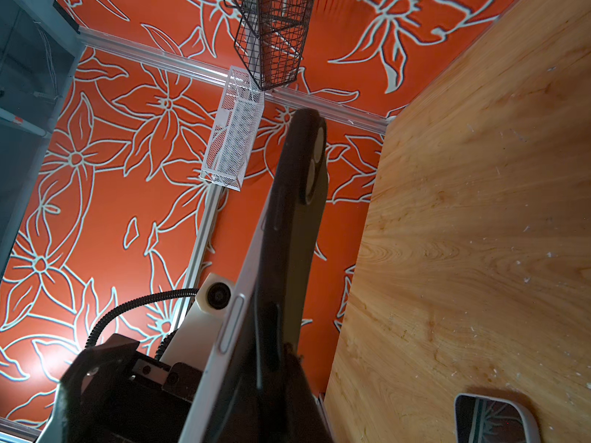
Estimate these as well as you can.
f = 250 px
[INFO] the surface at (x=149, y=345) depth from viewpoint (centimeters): 65.1
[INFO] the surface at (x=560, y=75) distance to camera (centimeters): 27.0
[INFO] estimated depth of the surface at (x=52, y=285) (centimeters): 63.1
